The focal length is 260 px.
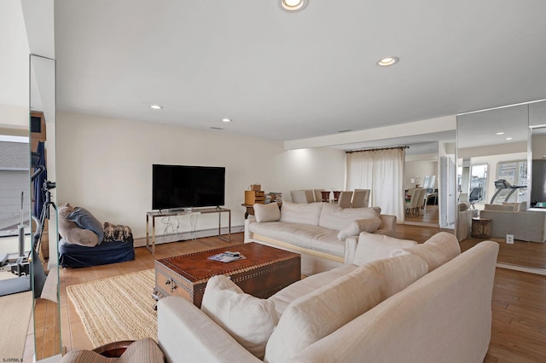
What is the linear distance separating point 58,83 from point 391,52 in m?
3.33

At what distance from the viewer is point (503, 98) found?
10.6 feet

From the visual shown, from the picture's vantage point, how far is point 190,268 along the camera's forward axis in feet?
7.59

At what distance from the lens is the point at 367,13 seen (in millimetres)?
1589

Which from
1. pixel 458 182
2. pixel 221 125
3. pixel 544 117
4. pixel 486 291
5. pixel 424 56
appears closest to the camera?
pixel 486 291

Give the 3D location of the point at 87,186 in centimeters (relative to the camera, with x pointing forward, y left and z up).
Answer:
(415, 301, -8)

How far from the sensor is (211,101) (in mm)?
3400

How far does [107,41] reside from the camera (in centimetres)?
193

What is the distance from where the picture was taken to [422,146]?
22.7 feet

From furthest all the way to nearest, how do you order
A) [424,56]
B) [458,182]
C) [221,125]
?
[221,125] → [458,182] → [424,56]

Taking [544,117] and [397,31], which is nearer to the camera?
[397,31]

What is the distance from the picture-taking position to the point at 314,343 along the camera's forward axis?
0.73 metres

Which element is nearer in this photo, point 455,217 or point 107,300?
point 107,300

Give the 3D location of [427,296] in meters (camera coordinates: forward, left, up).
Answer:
(1.01, -0.61, -0.45)

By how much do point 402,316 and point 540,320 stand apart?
8.34 feet

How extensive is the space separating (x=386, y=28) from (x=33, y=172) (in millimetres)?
2534

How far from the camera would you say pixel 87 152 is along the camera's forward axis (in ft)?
13.6

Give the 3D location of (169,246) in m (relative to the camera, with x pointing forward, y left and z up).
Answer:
(4.73, 1.91, -1.20)

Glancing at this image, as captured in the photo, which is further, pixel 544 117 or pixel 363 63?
pixel 544 117

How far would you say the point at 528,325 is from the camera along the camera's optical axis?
2225mm

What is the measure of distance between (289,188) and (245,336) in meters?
6.27

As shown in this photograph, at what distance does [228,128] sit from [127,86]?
2394 mm

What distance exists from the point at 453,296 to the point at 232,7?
1.94 metres
